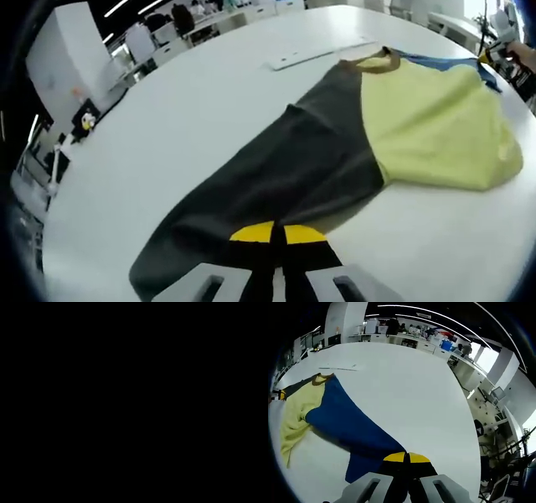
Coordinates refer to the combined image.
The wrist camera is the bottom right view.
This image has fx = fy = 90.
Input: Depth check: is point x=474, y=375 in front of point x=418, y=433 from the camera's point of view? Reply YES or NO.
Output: NO
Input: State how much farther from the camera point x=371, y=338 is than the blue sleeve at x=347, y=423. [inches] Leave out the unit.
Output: 54.7
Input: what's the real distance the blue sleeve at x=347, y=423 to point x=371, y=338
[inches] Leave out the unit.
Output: 93.3
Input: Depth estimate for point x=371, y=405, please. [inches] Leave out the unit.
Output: 7.4
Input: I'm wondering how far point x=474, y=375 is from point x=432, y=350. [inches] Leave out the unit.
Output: 54.7
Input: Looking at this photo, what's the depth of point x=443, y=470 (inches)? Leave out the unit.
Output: 4.9
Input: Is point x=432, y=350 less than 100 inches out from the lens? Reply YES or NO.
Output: YES
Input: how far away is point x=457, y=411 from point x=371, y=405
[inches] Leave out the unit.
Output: 9.3
